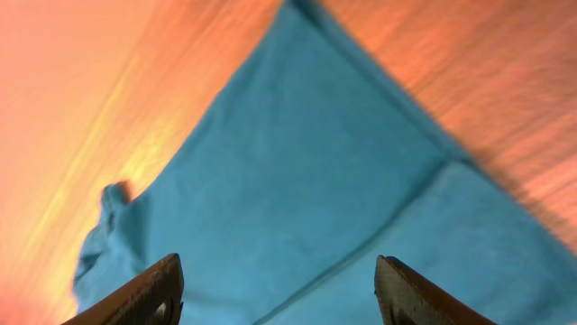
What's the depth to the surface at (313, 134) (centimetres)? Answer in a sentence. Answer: The distance from the camera to the surface at (313, 134) is 30.8cm.
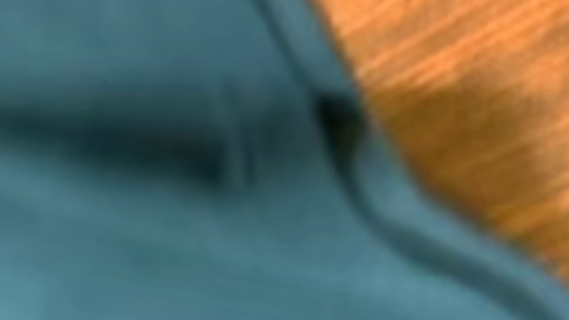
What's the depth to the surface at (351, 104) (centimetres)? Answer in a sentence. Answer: The distance from the camera to the surface at (351, 104) is 17.0cm.
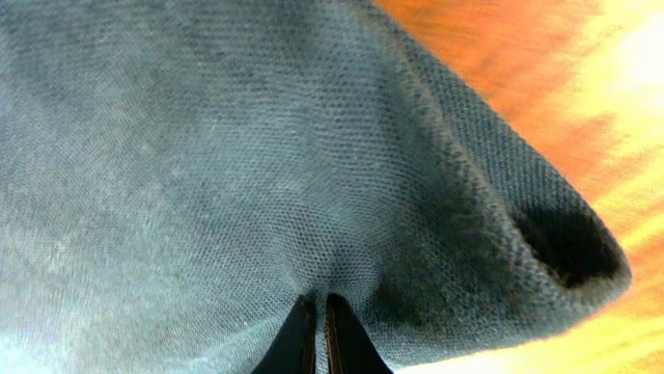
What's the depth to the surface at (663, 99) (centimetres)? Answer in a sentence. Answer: The distance from the camera to the surface at (663, 99) is 6.7cm.
